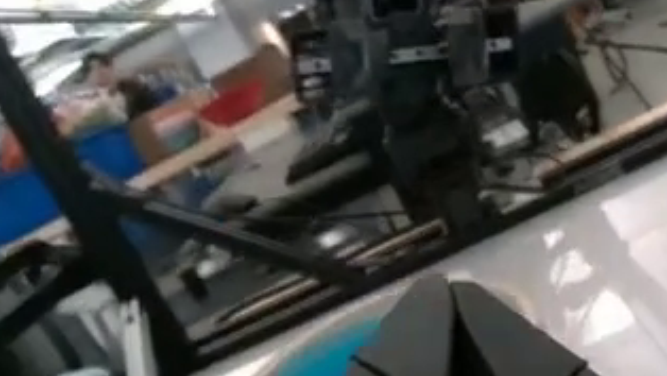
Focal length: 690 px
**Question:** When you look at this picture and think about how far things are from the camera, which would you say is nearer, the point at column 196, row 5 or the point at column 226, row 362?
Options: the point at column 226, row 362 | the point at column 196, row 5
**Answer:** the point at column 226, row 362

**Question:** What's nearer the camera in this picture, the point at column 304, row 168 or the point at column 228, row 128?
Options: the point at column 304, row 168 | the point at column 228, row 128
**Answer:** the point at column 304, row 168

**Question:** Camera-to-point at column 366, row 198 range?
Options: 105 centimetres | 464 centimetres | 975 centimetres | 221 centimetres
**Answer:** 105 centimetres

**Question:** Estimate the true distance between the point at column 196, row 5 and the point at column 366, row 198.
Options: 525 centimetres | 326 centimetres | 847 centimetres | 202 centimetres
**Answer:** 326 centimetres

